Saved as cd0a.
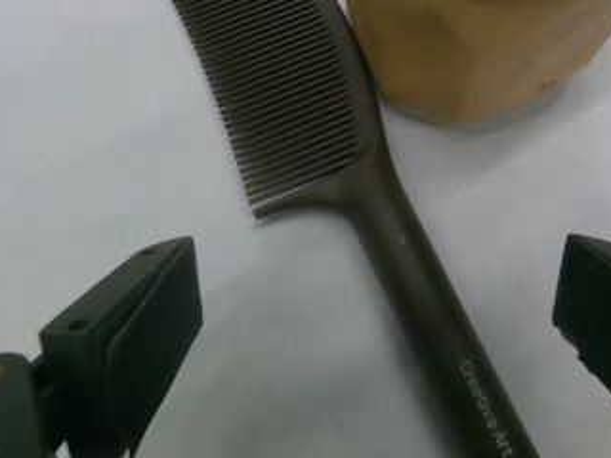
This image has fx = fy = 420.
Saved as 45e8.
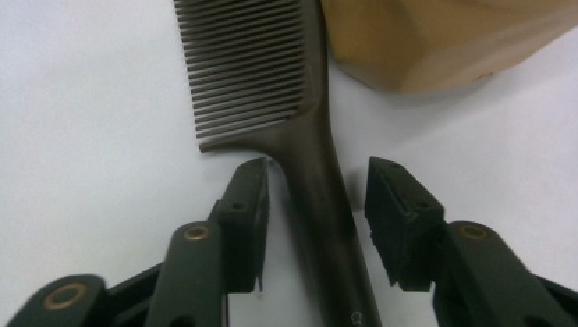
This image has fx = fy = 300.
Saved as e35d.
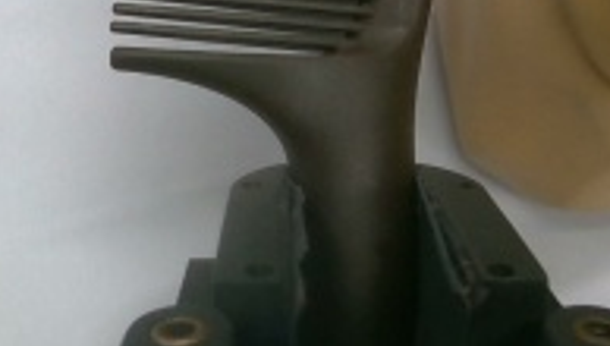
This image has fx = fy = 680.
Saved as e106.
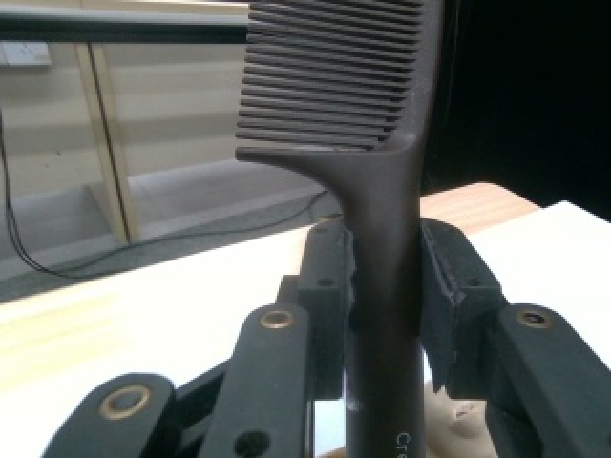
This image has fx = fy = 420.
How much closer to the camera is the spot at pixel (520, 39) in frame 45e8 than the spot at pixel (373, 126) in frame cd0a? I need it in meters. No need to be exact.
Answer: 0.05 meters
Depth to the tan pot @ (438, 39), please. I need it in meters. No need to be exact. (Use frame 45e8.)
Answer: 0.07 meters
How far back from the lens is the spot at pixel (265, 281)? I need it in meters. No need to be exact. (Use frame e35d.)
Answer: 0.07 meters
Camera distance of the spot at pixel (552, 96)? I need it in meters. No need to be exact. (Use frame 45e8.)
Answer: 0.13 meters
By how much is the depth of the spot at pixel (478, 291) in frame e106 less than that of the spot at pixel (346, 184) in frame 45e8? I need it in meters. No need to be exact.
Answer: 0.04 meters
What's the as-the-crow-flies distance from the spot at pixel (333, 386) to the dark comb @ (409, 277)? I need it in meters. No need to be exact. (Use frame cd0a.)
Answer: 0.04 meters
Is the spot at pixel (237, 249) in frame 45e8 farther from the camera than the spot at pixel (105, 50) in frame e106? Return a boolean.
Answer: False
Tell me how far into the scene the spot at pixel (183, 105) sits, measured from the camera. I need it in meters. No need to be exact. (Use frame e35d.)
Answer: 0.15 meters
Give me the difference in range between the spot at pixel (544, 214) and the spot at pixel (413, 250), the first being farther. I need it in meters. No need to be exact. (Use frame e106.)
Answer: 0.33 meters
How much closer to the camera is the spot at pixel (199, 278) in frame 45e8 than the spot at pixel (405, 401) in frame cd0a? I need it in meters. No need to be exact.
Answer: 0.07 meters
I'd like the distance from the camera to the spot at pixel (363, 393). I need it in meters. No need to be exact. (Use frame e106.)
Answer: 0.08 meters
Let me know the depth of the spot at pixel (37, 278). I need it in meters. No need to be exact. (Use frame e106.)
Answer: 1.30 meters
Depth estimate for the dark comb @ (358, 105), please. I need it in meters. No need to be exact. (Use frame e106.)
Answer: 0.08 meters
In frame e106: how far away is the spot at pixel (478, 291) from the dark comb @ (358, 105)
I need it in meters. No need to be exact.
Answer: 0.04 meters
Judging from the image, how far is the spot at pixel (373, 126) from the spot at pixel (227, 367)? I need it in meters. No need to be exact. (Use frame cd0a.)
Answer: 0.08 meters
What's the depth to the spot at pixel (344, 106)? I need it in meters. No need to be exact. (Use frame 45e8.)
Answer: 0.12 meters
